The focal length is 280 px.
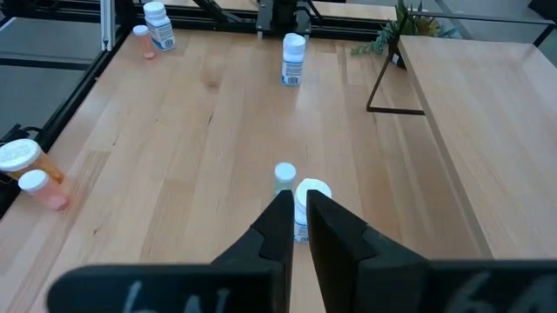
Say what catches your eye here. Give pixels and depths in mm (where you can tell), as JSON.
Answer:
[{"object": "pale green bottle", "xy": [285, 177], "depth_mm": 346}, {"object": "white-capped bottle", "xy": [301, 193]}]

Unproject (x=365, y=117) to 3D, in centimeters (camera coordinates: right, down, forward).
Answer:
(15.9, -6.5, 50.6)

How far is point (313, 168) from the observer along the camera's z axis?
0.43 m

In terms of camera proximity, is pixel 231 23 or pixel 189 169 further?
pixel 231 23

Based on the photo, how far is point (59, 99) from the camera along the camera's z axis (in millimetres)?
559

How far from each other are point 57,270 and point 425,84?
486 mm

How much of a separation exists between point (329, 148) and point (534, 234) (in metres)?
0.28

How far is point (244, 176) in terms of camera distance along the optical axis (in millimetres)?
417

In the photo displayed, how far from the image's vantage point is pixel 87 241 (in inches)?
13.66

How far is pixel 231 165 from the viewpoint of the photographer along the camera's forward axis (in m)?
0.43

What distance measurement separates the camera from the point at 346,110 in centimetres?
51.5

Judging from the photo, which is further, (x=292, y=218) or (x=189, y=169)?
(x=189, y=169)

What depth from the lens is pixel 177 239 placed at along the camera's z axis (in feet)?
1.16

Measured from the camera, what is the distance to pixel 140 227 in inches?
14.23

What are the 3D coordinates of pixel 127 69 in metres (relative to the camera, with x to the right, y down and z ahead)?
(-0.300, -0.168, 0.558)

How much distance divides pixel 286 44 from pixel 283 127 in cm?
14.8

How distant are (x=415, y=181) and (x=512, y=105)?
0.514 feet
